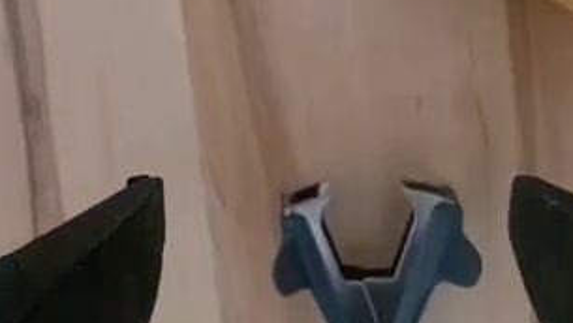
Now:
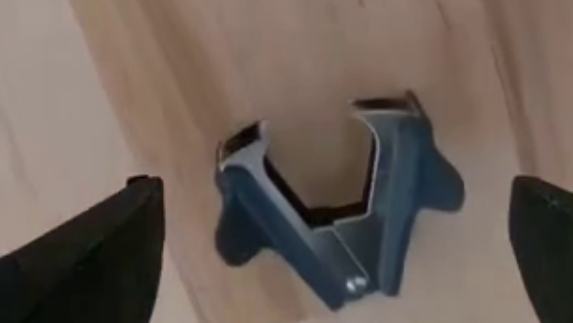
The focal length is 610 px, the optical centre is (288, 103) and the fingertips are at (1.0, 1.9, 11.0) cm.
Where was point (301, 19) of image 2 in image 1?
[369, 108]
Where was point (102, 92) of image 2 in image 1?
[195, 133]
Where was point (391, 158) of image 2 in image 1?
[424, 233]
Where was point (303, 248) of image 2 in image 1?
[333, 297]
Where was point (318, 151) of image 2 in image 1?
[362, 220]
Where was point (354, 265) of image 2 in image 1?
[372, 321]
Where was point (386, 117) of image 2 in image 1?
[426, 198]
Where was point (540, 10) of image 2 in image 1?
[564, 139]
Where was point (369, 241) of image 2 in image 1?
[389, 302]
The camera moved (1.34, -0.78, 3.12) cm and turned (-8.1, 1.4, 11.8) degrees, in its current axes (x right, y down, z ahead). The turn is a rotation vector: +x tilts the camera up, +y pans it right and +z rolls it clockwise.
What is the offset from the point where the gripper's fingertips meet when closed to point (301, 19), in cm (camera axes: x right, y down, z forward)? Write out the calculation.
In image 1: (369, 108)
Lens distortion: small
Without the rotation = (369, 108) rotated by (8.1, -1.4, -11.8) degrees = (345, 7)
Disparity in x = 345 - 301 = 44 px
Pixels from centre = 345 - 288 = 57 px
Depth = (focal length * move right - pixels from centre * move ahead) / disparity = (610 * 1.34 - 57 * 3.12) / 44 = (817.4 - 177.84) / 44 = 639.56 / 44 = 14.5 cm
Right of the camera = (x - centre x) * depth / focal length = (301 - 288) * 14.5 / 610 = 0.3 cm
Down from the camera = (y - centre y) * depth / focal length = (19 - 103) * 14.5 / 610 = -2.0 cm
From the fingertips = (right, down, depth) - fingertips = (0.3, -2.0, 14.5) - (1.0, 1.9, 11.0) = (-0.7, -3.9, 3.5) cm
Between the fingers? no
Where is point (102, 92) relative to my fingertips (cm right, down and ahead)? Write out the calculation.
In image 1: (195, 133)
Lens distortion: small
Without the rotation = (195, 133) rotated by (8.1, -1.4, -11.8) degrees = (179, 67)
Disparity in x = 179 - 102 = 77 px
Pixels from centre = 179 - 288 = -109 px
Depth = (focal length * move right - pixels from centre * move ahead) / disparity = (610 * 1.34 - (-109) * 3.12) / 77 = (817.4 - (-340.08)) / 77 = 1157.48 / 77 = 15.0 cm
Right of the camera = (x - centre x) * depth / focal length = (102 - 288) * 15.0 / 610 = -4.6 cm
Down from the camera = (y - centre y) * depth / focal length = (92 - 103) * 15.0 / 610 = -0.3 cm
From the fingertips = (right, down, depth) - fingertips = (-4.6, -0.3, 15.0) - (1.0, 1.9, 11.0) = (-5.6, -2.2, 4.0) cm
Between the fingers? no
